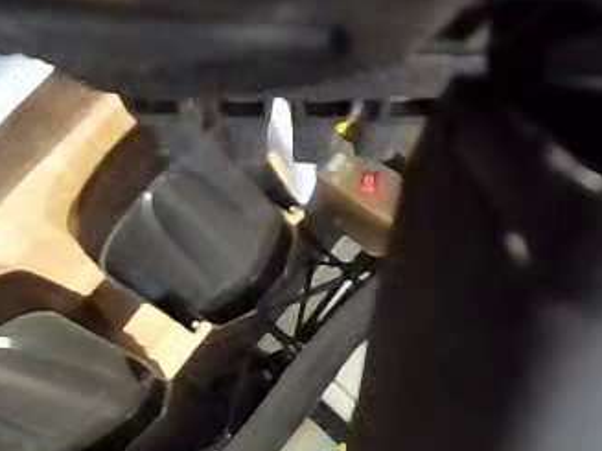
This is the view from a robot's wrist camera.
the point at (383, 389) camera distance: 6.4 cm
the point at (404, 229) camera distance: 6.0 cm
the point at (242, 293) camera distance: 57.6 cm
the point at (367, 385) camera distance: 6.9 cm
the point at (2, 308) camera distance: 33.1 cm
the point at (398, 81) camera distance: 6.6 cm
